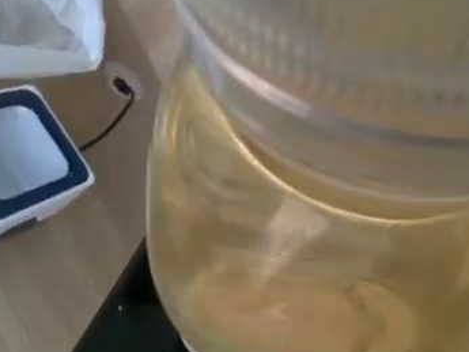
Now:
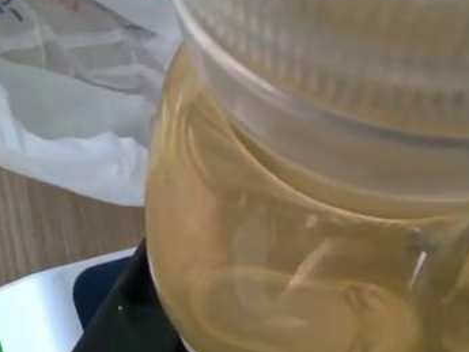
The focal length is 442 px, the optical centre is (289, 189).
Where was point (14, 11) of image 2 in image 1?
out of view
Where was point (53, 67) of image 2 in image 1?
out of view
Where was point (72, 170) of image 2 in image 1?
out of view
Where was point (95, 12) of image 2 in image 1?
out of view
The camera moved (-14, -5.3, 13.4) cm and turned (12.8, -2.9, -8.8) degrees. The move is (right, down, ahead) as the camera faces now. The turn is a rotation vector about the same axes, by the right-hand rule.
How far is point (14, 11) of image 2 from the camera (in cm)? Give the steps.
In image 1: out of view, so can't triangulate
Depth ≈ 25.3 cm
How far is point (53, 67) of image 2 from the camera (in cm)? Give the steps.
In image 1: out of view, so can't triangulate
Depth ≈ 26.0 cm
